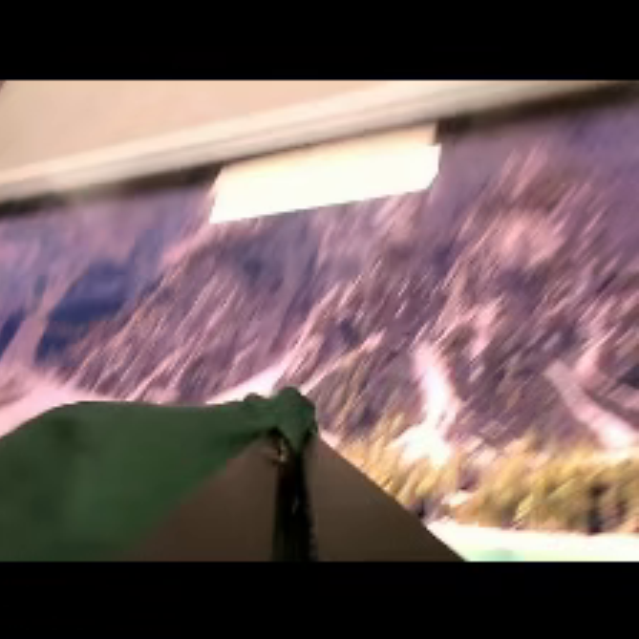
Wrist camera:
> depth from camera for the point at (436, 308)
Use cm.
75.2 centimeters
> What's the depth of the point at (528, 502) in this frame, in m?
0.586 meters
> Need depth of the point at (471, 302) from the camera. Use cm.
74.3 centimeters
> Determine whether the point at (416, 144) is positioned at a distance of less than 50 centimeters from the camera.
No
